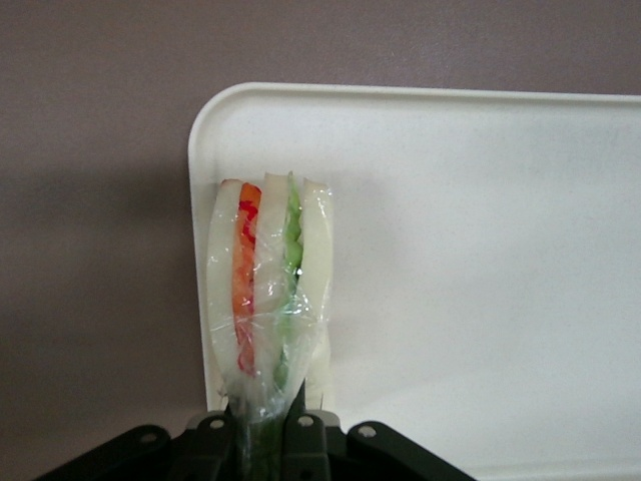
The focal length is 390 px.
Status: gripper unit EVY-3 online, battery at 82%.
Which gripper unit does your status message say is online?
EVY-3
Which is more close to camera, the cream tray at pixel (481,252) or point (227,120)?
point (227,120)
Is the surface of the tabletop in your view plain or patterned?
Plain
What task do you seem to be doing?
Picking or placing a wrapped sandwich
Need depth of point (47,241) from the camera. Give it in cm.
21cm
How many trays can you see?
You can see one tray.
